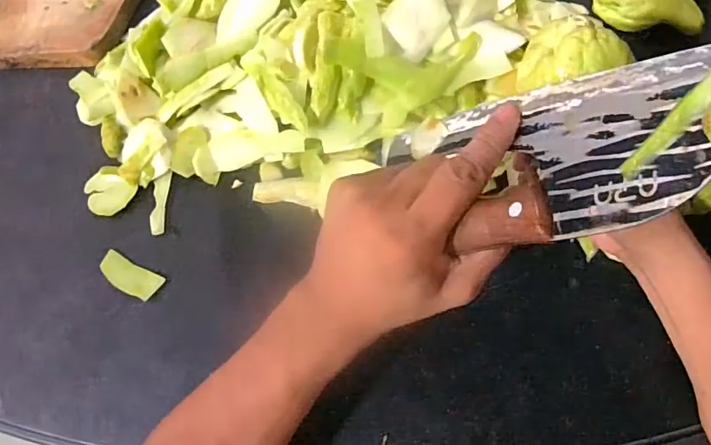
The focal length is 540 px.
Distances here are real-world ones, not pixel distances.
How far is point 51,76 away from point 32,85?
1.14 inches

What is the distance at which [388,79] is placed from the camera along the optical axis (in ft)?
1.425

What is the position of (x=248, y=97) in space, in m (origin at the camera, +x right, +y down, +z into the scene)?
(-0.094, -0.106, 0.449)

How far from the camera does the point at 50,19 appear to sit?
57.3cm

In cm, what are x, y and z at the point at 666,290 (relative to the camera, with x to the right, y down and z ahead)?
(19.4, 5.1, 30.0)

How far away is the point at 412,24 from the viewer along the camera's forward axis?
0.433m

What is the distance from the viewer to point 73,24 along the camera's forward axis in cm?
56.0

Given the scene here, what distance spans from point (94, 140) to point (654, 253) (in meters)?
0.506

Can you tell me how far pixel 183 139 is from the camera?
1.516 feet

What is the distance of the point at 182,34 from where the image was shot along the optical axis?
1.641ft

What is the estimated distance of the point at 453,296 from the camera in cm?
27.6

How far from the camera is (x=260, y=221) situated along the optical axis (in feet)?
1.445

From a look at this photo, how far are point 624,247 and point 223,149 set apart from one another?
0.332 m

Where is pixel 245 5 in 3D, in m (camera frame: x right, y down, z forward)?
(-0.116, -0.215, 0.505)

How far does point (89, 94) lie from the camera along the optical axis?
1.606ft
